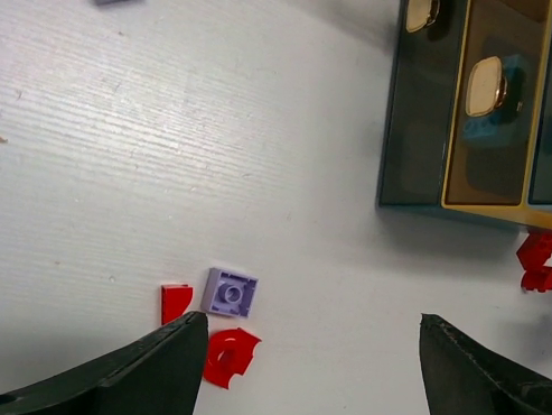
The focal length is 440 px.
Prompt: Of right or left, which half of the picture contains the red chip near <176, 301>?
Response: left

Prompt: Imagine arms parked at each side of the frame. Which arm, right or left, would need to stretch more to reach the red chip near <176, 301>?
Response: right

